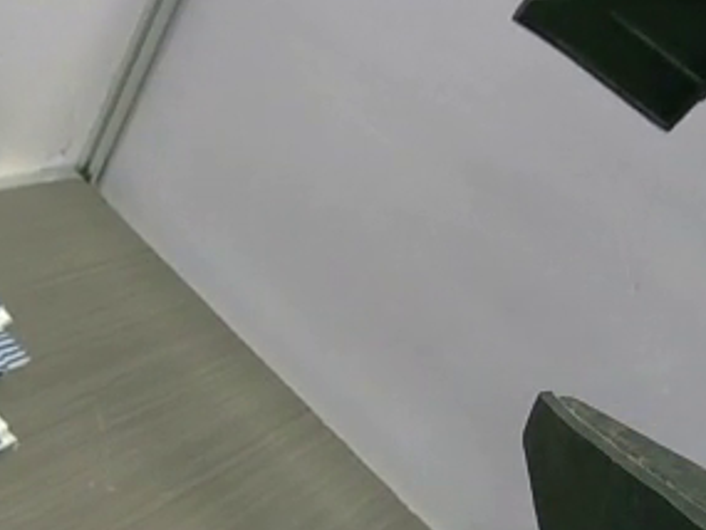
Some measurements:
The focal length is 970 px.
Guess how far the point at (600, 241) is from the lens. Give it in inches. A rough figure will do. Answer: 36 inches.
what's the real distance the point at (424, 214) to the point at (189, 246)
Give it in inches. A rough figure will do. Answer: 12 inches or so.
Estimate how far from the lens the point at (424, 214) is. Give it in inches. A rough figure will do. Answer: The camera is 39 inches from the point at (424, 214).
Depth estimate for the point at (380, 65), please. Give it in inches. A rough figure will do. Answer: Somewhere near 39 inches.
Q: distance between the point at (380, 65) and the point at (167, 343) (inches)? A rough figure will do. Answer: My estimate is 14 inches.
